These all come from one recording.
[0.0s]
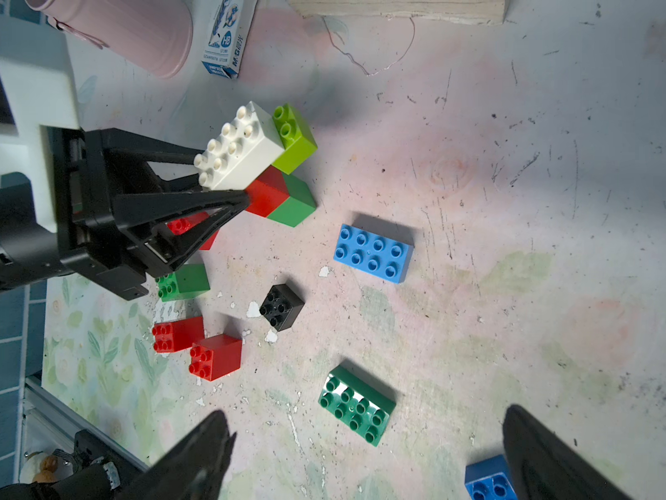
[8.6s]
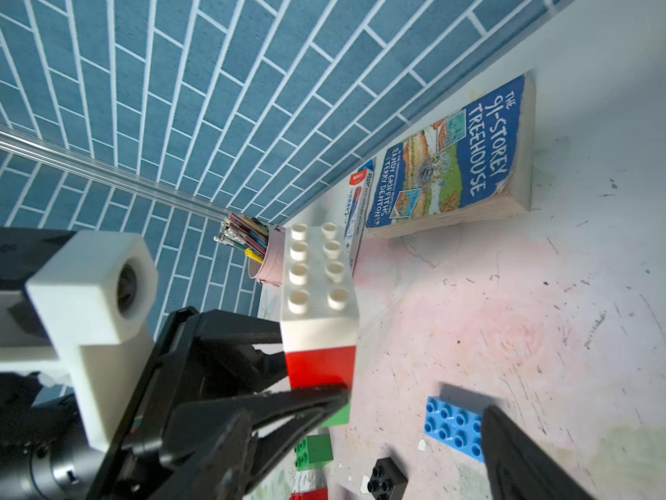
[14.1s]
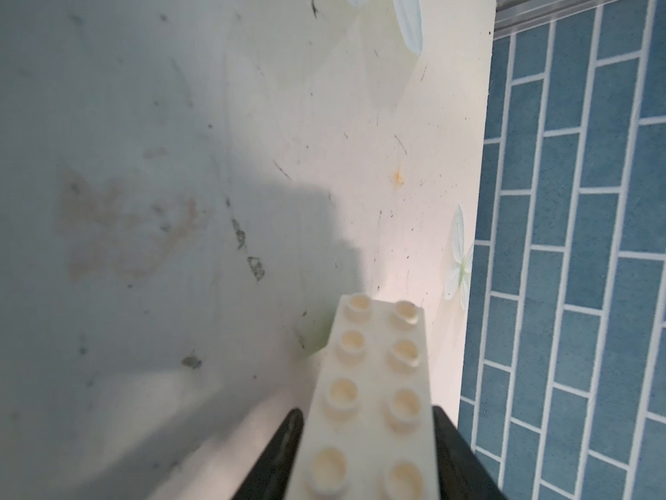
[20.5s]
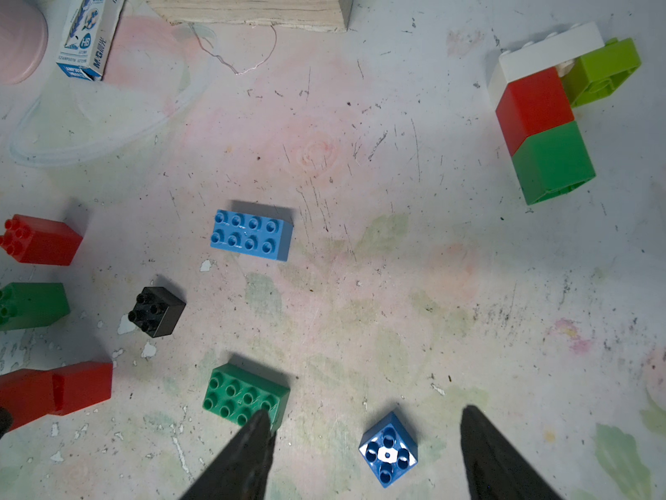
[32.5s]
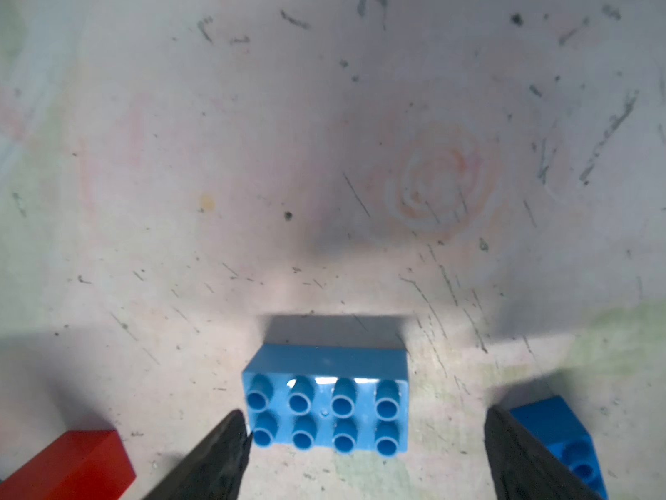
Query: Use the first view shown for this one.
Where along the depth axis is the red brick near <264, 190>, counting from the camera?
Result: 9.1 inches
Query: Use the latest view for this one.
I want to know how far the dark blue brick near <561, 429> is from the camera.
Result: 3.8 inches
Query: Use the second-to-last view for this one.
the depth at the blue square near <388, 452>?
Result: 7.7 inches
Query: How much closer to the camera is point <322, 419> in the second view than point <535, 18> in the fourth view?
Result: 3.0 inches
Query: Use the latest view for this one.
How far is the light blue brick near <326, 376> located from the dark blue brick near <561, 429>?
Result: 3.6 inches
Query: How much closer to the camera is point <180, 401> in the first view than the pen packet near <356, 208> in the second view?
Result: 3.8 inches
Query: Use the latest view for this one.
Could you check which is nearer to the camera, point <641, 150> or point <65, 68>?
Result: Point <641, 150>
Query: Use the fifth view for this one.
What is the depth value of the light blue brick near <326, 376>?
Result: 4.1 inches
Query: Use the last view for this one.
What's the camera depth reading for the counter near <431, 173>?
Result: 4.0 inches
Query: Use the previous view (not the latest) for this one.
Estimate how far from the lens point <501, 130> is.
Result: 8.6 inches
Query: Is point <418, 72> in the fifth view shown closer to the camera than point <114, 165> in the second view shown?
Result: Yes
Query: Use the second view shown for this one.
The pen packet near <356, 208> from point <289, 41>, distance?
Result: 9.3 inches
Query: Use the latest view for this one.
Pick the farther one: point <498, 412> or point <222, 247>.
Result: Point <222, 247>
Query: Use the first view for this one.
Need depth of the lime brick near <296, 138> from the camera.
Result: 7.8 inches
